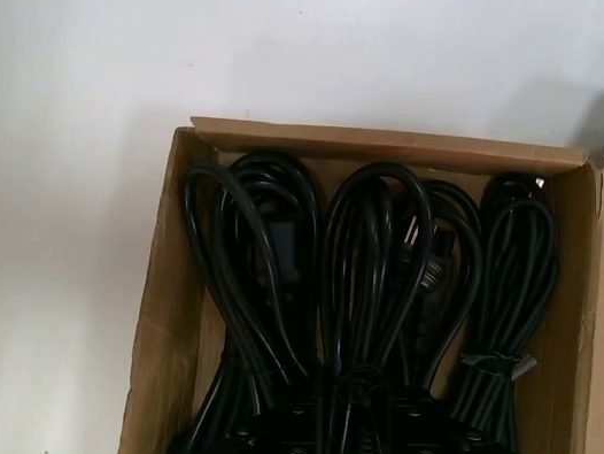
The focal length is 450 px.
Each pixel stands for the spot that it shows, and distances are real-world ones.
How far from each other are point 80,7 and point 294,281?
181 millimetres

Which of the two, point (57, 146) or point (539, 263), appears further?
point (57, 146)

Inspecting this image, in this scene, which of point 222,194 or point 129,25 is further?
point 129,25

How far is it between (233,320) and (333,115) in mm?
118

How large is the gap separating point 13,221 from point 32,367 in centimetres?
7.6

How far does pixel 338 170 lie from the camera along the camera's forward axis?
22.8 centimetres

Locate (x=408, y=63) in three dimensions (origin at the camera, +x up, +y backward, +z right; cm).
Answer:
(8.8, -23.7, 5.7)

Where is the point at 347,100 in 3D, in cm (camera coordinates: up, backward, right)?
(6.7, -23.7, 2.4)

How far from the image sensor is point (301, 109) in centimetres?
23.7

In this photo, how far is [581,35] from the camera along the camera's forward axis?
0.237m

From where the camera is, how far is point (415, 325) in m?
0.210

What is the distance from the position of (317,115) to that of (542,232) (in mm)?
127

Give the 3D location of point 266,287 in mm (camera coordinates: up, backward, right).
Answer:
(-26, -194, -15)

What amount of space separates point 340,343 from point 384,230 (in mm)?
50

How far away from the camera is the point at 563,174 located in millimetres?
207

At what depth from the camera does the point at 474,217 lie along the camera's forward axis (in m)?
0.219

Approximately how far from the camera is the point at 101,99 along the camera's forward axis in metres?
0.237

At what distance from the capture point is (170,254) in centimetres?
20.3

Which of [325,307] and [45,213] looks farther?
[45,213]

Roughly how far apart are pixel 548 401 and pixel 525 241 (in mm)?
77

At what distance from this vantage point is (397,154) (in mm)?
204
